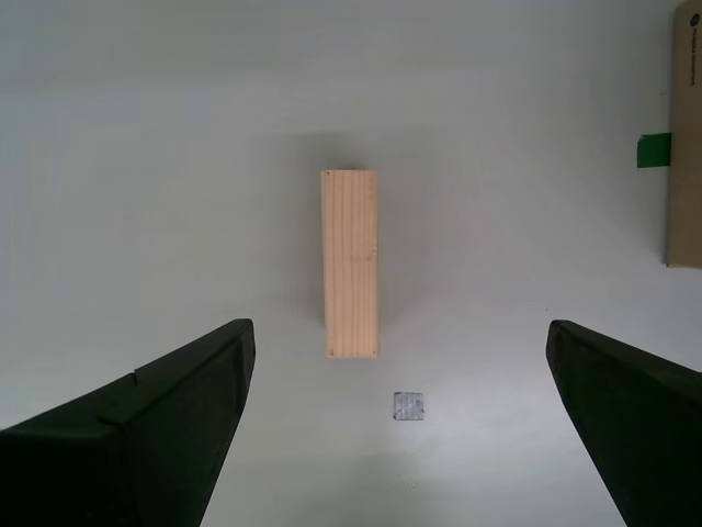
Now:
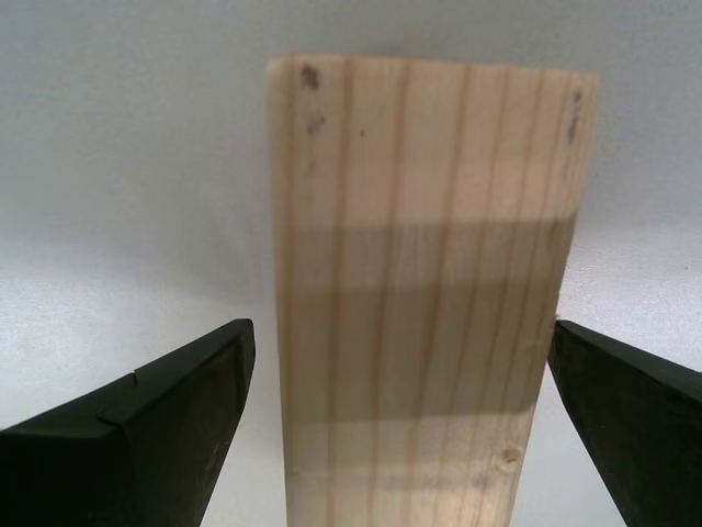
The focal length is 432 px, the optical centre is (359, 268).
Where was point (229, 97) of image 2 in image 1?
[298, 181]
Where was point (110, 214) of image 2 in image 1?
[255, 222]
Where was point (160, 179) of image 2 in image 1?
[273, 209]
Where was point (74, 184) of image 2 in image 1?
[244, 212]
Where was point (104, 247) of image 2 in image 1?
[252, 234]
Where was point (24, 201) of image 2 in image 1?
[227, 218]
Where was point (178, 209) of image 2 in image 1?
[279, 218]
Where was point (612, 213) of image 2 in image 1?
[427, 212]
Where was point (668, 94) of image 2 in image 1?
[436, 173]
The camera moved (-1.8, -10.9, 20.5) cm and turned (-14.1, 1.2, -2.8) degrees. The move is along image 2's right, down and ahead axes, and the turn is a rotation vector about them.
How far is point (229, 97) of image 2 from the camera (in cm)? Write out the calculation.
Match in image 1: (298, 181)
Lens distortion: small
With the camera's turn undone = (298, 181) rotated by (14.1, -1.2, 2.8) degrees = (290, 58)
Shift in x = 290 - 229 = 61 px
Pixels from centre = 290 - 359 = -69 px
Depth = (focal length * move right - pixels from centre * move ahead) / shift = (432 * (-1.8) - (-69) * 20.5) / 61 = (-777.6 - (-1414.5)) / 61 = 636.9 / 61 = 10.4 cm
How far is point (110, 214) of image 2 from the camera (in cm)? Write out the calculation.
Match in image 1: (255, 222)
Lens distortion: small
With the camera's turn undone = (255, 222) rotated by (14.1, -1.2, 2.8) degrees = (244, 103)
Shift in x = 244 - 110 = 134 px
Pixels from centre = 244 - 359 = -115 px
Depth = (focal length * move right - pixels from centre * move ahead) / shift = (432 * (-1.8) - (-115) * 20.5) / 134 = (-777.6 - (-2357.5)) / 134 = 1579.9 / 134 = 11.8 cm
